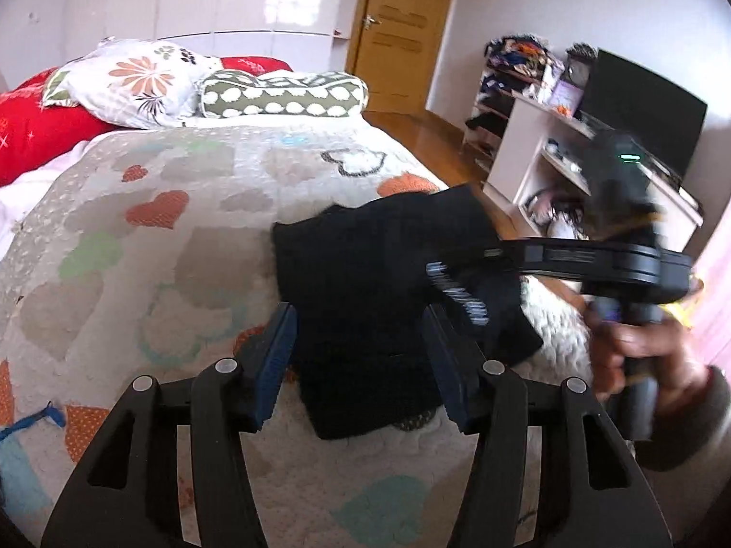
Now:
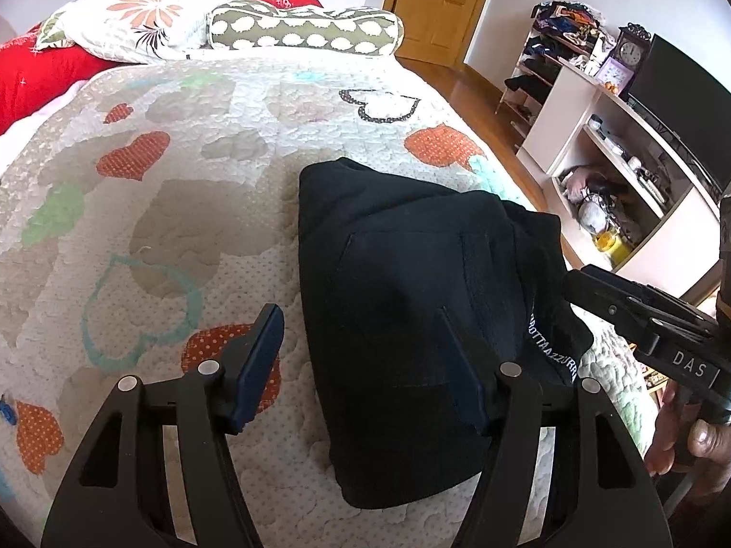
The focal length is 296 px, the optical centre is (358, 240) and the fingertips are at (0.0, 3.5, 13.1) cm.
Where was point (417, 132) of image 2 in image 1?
[386, 181]
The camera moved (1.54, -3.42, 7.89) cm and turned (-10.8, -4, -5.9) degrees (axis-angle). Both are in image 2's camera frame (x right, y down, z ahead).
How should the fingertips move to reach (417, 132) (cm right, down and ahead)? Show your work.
Match in image 1: (386, 181)
Lens distortion: small
With the camera's turn undone = (386, 181) rotated by (10.8, 4, 5.9) degrees = (419, 124)
Parallax in y = 124 − 132 = -8 px, too small to triangulate
Estimated depth ≈ 33.0 cm
Right of the camera ≈ 7.1 cm
Down from the camera ≈ -12.9 cm
Offset = (right, down, depth) − fingertips = (7.1, -12.9, 33.0) − (0.0, 3.5, 13.1) = (7.1, -16.4, 19.9) cm
If I closed now, would that point be between the fingertips? no
